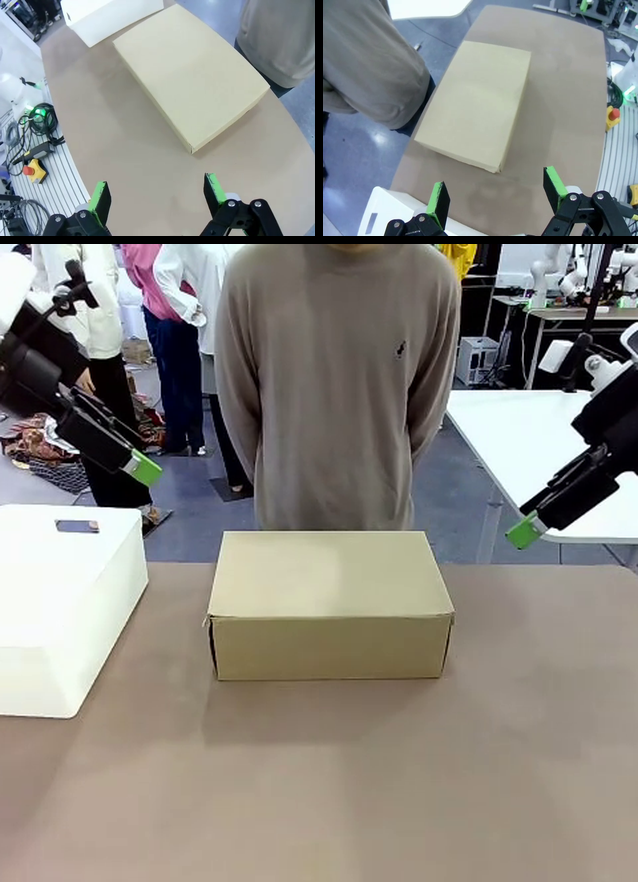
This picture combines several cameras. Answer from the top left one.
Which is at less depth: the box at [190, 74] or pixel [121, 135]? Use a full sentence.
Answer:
Of the box at [190, 74] and pixel [121, 135], the lower depth value goes to the box at [190, 74].
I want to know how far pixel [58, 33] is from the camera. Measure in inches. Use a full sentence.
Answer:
The range from the camera to pixel [58, 33] is 27.3 in.
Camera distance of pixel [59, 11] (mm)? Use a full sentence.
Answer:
The range from the camera to pixel [59, 11] is 2281 mm.
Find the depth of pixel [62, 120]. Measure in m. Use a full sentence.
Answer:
The distance from the camera to pixel [62, 120] is 0.538 m.
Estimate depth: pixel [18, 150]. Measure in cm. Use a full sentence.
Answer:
The distance from the camera to pixel [18, 150] is 69.7 cm.
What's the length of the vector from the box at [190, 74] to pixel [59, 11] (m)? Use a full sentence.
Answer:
The segment joining the box at [190, 74] and pixel [59, 11] has a length of 3.128 m.
